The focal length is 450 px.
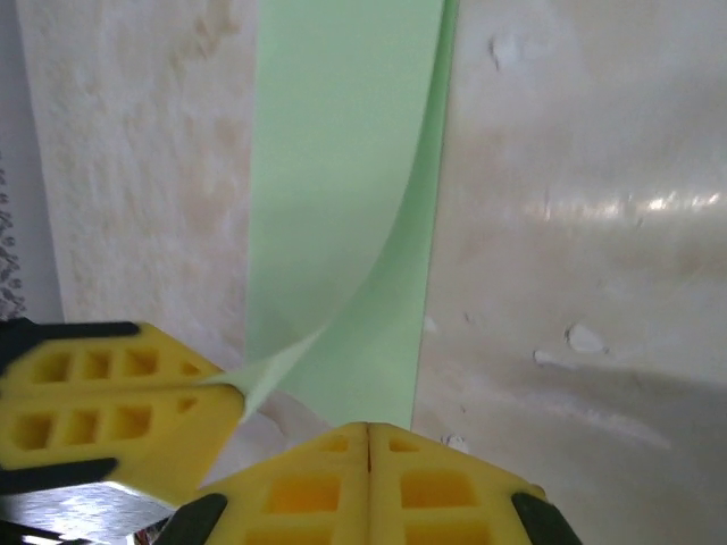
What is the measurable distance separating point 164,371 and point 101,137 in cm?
31.9

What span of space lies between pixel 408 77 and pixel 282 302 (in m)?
0.109

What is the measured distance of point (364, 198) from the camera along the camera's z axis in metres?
0.154

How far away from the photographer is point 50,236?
2.084ft

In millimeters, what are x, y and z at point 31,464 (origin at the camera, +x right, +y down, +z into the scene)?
(-83, 47, 111)

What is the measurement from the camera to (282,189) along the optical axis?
189 mm

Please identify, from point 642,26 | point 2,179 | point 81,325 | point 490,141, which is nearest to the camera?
point 642,26

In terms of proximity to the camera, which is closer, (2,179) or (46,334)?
(46,334)

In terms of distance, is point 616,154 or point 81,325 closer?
point 616,154

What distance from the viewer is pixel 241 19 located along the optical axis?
19.4 centimetres

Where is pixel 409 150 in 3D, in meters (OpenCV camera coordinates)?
(0.014, -0.039, 0.137)

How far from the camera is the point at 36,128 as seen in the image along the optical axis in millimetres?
574

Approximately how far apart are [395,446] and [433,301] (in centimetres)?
6.4

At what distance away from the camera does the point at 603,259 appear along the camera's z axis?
0.100 metres

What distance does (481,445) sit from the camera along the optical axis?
132 millimetres

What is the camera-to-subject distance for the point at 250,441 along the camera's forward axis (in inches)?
9.52

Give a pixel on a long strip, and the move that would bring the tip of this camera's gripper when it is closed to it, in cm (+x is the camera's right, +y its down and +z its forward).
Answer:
[342, 159], offset (-0.8, -7.7, 6.6)

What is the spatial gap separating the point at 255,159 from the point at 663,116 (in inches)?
6.20
